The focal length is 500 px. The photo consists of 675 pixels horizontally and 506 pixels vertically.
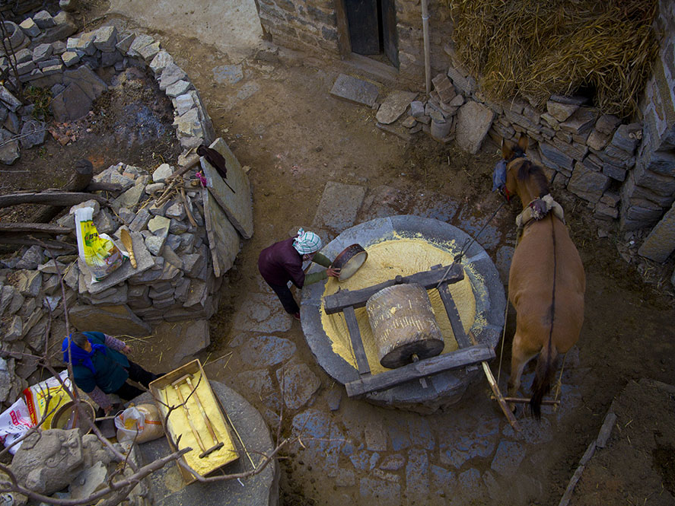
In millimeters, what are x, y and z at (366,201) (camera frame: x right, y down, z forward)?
(374, -672, 6560)

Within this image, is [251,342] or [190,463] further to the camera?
[251,342]

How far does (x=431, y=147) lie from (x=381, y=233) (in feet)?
6.45

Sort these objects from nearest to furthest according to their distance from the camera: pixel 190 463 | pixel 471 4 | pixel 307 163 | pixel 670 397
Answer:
1. pixel 190 463
2. pixel 670 397
3. pixel 471 4
4. pixel 307 163

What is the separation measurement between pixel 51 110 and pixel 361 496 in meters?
6.69

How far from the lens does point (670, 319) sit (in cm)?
540

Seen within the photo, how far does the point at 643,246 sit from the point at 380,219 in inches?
114

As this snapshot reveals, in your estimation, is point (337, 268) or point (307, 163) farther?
point (307, 163)

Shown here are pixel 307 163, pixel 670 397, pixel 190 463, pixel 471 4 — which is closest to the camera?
pixel 190 463

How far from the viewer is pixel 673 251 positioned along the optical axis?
5595 mm

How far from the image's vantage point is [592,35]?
16.8ft

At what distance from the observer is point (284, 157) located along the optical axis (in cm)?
711

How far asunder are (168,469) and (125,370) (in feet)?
3.74

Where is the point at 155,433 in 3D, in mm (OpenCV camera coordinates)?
(-1538, 1525, 4231)

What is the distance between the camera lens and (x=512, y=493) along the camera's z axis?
4.64 meters

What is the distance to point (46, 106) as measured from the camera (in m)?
7.24

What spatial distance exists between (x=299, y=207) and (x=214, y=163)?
1308 mm

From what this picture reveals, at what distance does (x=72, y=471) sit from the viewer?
11.4 feet

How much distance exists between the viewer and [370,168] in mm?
6887

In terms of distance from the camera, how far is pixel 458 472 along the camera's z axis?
15.7 feet

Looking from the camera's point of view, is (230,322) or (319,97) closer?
(230,322)

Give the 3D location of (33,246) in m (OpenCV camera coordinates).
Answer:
(-3.20, -0.07, 5.24)

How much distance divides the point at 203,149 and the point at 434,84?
125 inches
